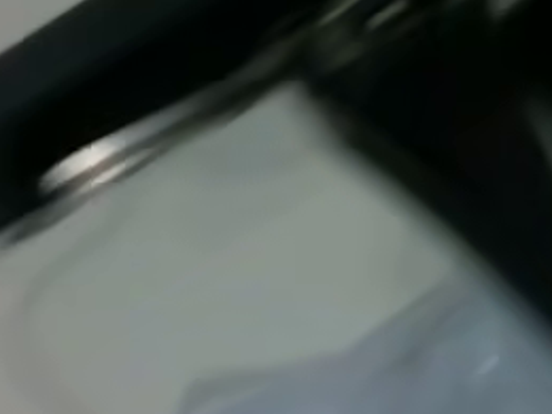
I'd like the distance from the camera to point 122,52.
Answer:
around 166mm
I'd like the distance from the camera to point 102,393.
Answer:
around 338mm
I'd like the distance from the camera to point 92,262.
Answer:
around 363mm
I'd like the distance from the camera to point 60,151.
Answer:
around 177mm
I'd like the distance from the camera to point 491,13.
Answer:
around 162mm
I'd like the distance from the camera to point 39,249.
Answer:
around 373mm
